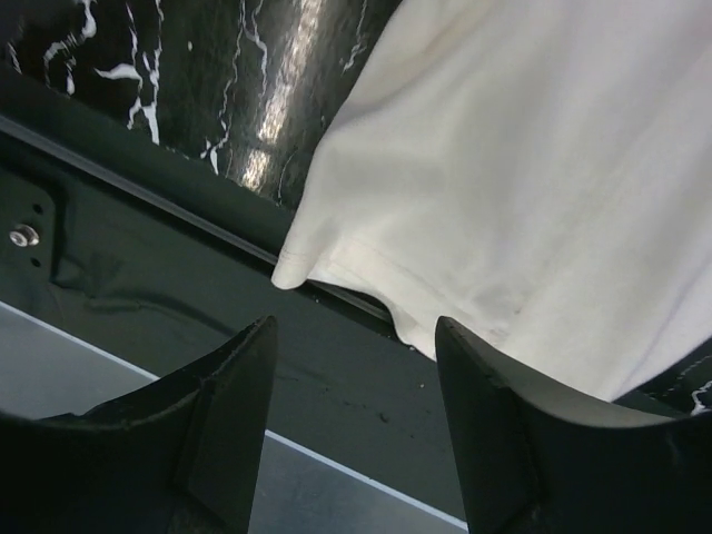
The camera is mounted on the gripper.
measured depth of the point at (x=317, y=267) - 23.2 cm.
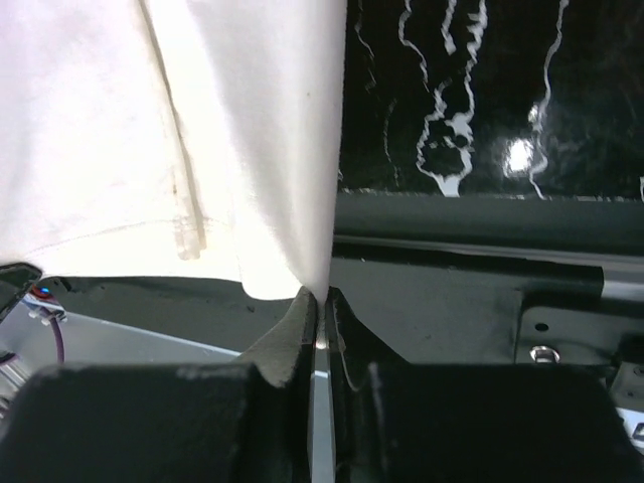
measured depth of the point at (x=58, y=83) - 19.9 cm.
